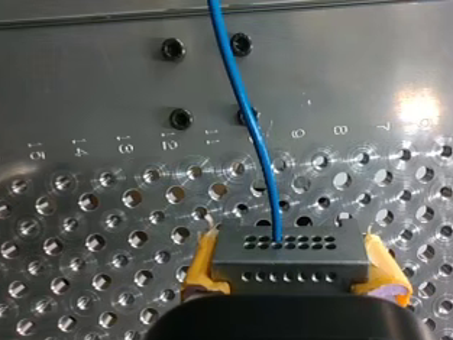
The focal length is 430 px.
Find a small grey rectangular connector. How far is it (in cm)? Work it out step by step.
Position in the image: (310, 264)
Edge pixels: (213, 259), (366, 256)
Size in the image = sqrt((366 - 213)^2 + (259 - 256)^2) = 153 px
Real size ≈ 4.0 cm
Distance = focal length * real size / size in the image = 430 * 4.0 / 153 = 11.2 cm
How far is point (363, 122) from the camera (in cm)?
20.5
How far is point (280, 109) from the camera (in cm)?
20.2
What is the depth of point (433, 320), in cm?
22.8
